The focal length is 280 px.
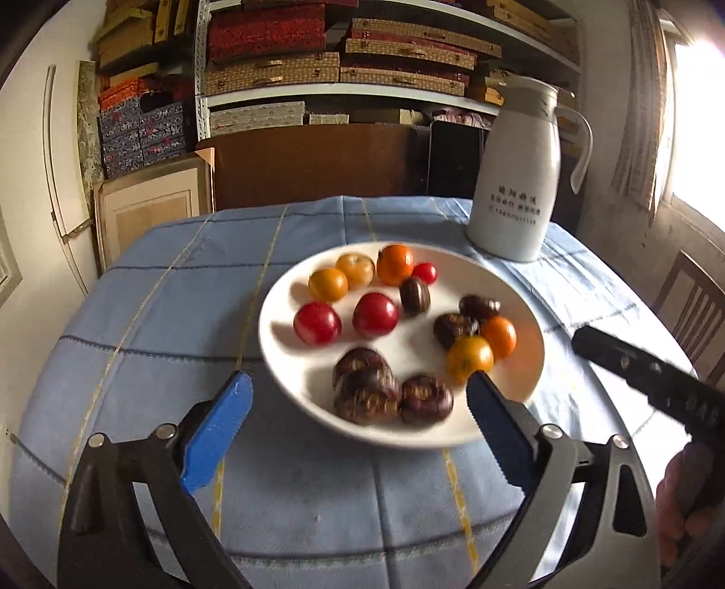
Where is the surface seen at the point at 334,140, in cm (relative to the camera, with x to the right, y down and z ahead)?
(-9.5, -61.7, 96.5)

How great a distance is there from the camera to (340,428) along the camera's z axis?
145 mm

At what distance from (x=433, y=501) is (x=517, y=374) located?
0.406ft

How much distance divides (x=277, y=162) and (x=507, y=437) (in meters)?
1.131

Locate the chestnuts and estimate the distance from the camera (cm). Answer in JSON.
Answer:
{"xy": [367, 389], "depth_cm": 15.8}

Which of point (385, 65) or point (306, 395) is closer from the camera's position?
point (306, 395)

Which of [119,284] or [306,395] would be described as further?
[119,284]

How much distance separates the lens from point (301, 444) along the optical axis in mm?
172

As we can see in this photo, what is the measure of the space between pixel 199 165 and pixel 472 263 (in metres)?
1.043

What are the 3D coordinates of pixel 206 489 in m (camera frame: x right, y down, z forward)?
(-0.102, 0.129, 0.134)

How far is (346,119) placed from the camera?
3.223 ft

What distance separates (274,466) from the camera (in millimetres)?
156

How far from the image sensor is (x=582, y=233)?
1147mm

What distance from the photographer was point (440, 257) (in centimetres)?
32.7

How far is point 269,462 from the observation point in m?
0.158

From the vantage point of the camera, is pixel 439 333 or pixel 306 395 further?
pixel 439 333

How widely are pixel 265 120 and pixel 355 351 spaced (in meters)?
1.091

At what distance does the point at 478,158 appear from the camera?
0.985m

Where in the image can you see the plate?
(520,295)
